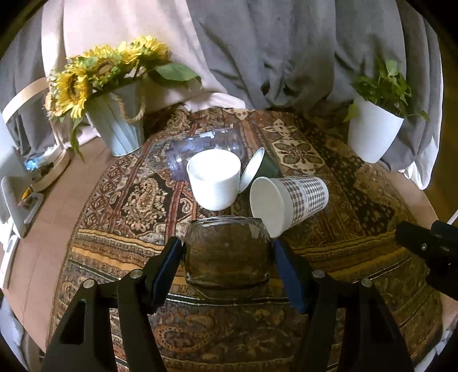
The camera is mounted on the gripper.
Q1. If someone wrongly assumed the sunflower vase located at <123, 137> and the plain white cup located at <213, 171> were equally far from the camera, would they overestimate or underestimate how big the plain white cup located at <213, 171> is compared with the sunflower vase located at <123, 137>?
A1. Overestimate

Q2. After rotating the frame by 180°, which direction from the sunflower vase located at <123, 137>, right or left, would you look to find the plain white cup located at <213, 171>?
A2. Left

Q3. Which direction, left or right, in the image should the plain white cup located at <213, 171> be carried to place it onto the sunflower vase located at <123, 137>?
A3. Left

